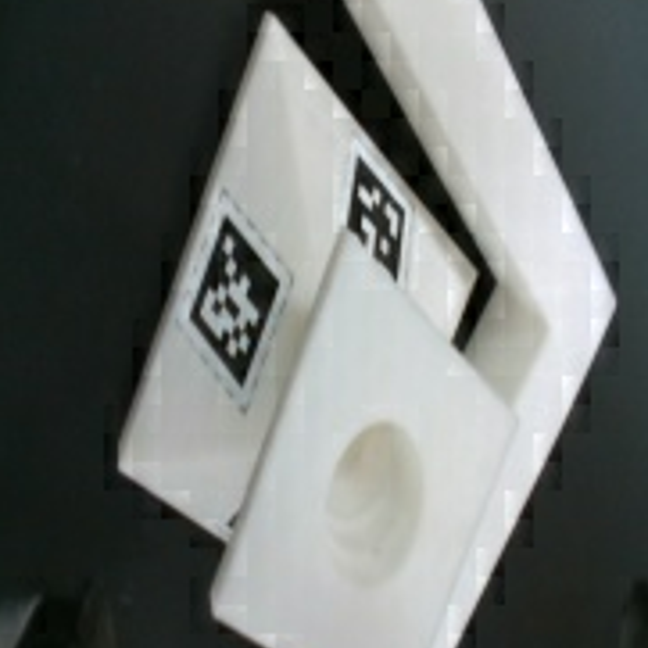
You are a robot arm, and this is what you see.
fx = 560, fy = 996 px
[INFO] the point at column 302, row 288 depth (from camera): 16.9 cm
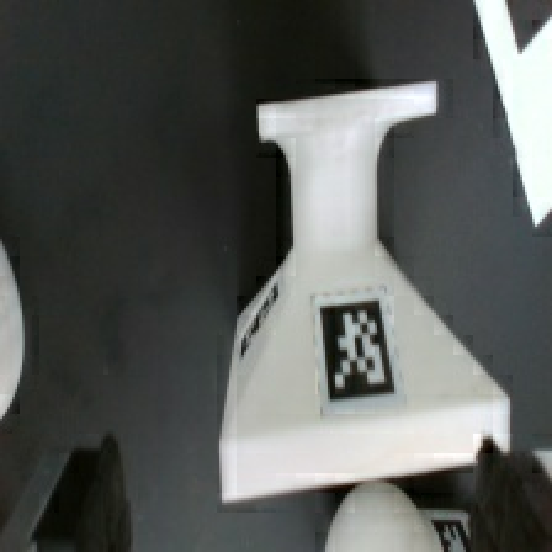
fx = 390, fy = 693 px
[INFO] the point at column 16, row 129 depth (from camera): 16.8 cm
